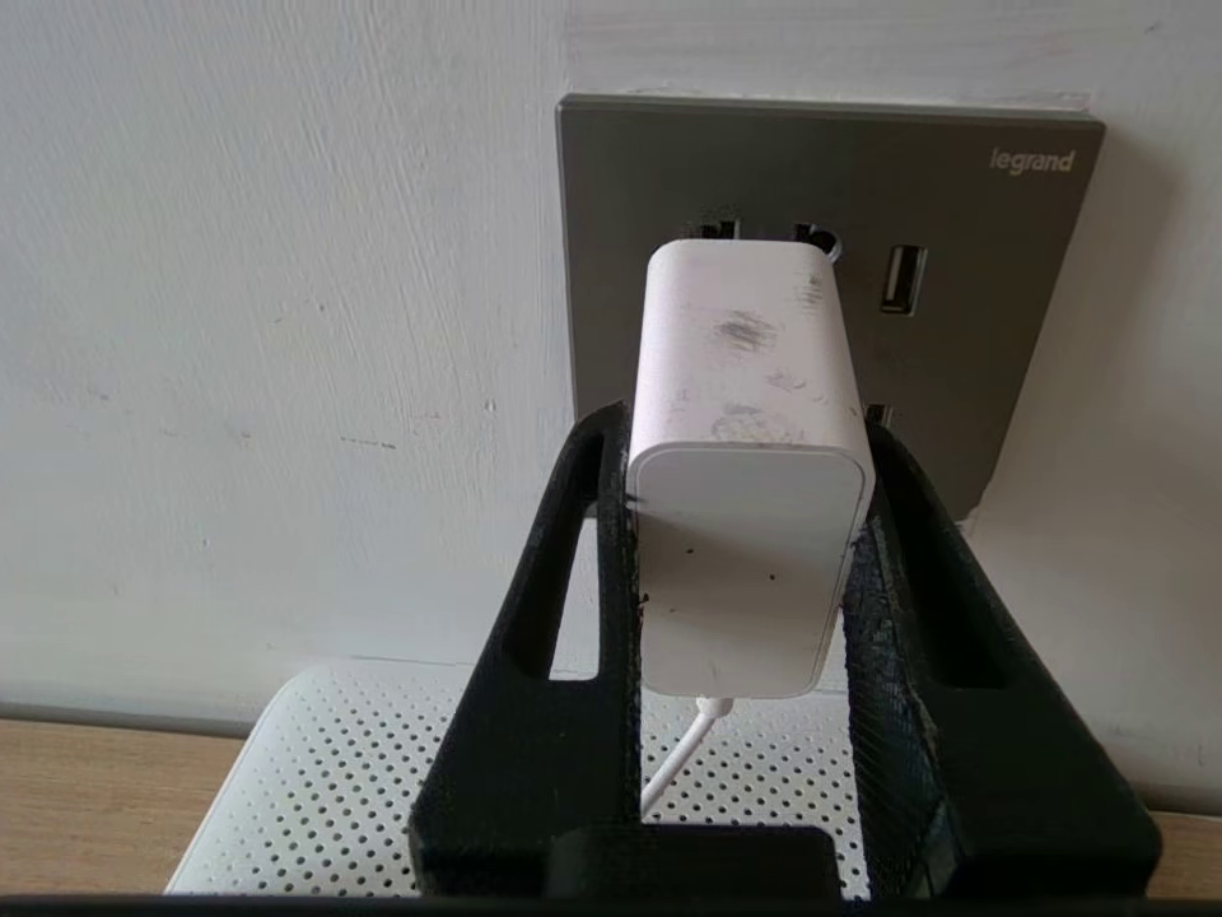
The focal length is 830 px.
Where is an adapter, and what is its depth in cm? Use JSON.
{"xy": [752, 473], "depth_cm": 10.1}
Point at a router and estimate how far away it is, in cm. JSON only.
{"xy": [341, 778], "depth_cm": 22.0}
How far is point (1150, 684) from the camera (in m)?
0.220
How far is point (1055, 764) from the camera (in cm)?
7.2
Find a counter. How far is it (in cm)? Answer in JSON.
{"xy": [10, 803], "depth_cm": 25.5}
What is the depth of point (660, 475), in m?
0.102
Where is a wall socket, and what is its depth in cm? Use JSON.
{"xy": [989, 331], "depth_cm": 15.2}
